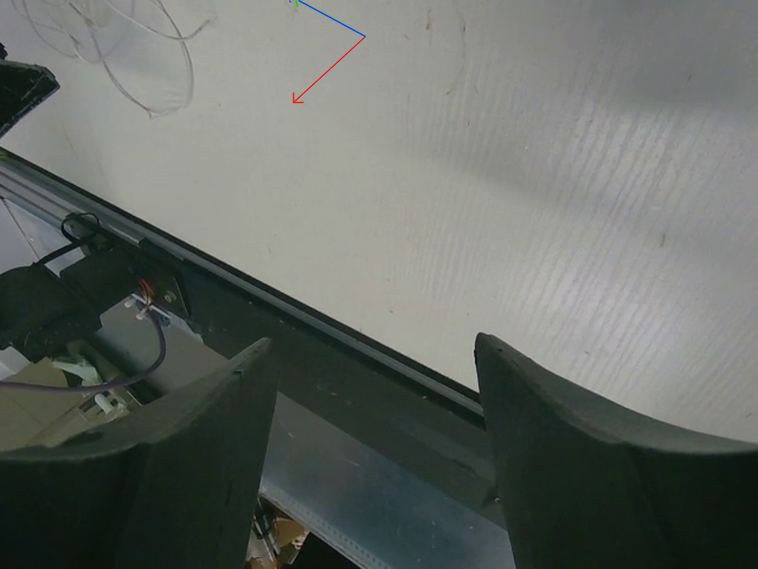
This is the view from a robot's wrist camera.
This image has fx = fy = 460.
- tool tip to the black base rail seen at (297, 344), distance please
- 30 centimetres
